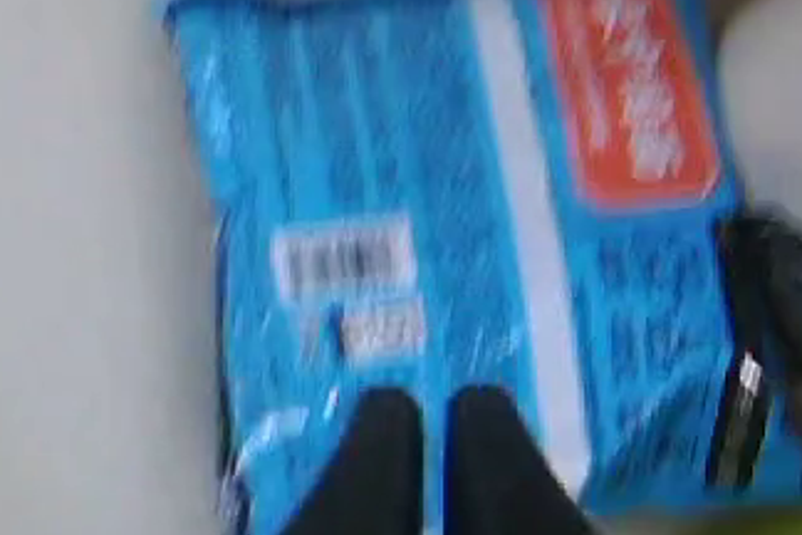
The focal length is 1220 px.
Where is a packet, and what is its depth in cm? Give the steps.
Position in the image: (471, 174)
Edge pixels: (219, 278), (733, 212)
Size in pixels = sqrt((733 - 219)^2 + (278 - 212)^2) = 518 px
Physical size: about 12.5 cm
Distance from the camera = focal length * physical size / size in pixels = 1220 * 12.5 / 518 = 29.4 cm
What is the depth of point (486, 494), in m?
0.09
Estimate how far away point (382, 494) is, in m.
0.09
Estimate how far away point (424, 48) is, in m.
0.29
